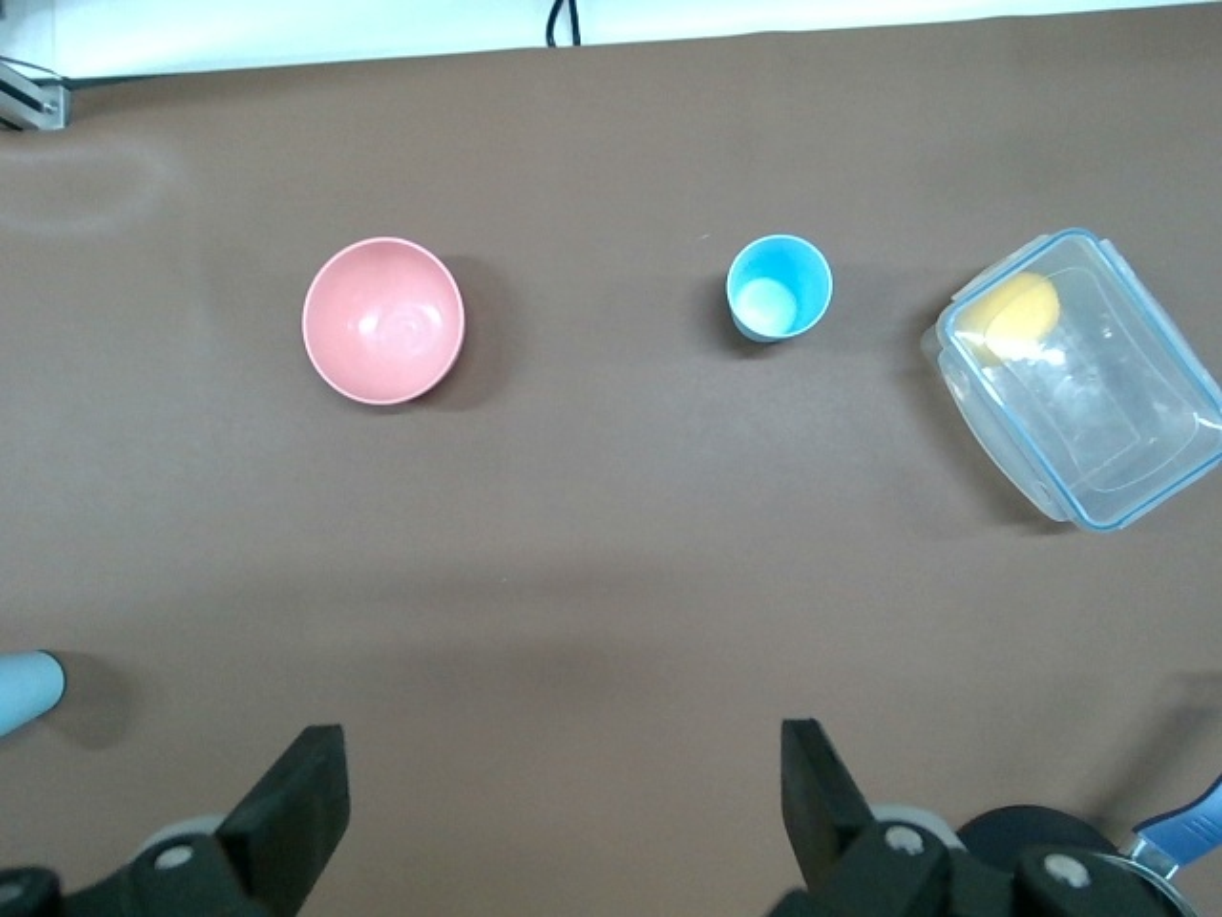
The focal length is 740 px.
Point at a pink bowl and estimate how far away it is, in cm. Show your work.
Pixel: (384, 319)
Endpoints: (325, 379), (440, 264)
Size in pixels = sqrt((440 - 325)**2 + (379 - 264)**2) = 163 px
Physical size ~ 13.3 cm
Distance from the camera = focal length * physical size / size in pixels = 740 * 13.3 / 163 = 60.4 cm
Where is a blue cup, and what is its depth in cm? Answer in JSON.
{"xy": [778, 281], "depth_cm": 61.0}
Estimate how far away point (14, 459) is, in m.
0.672
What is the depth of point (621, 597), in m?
0.628
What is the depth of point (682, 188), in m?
0.628
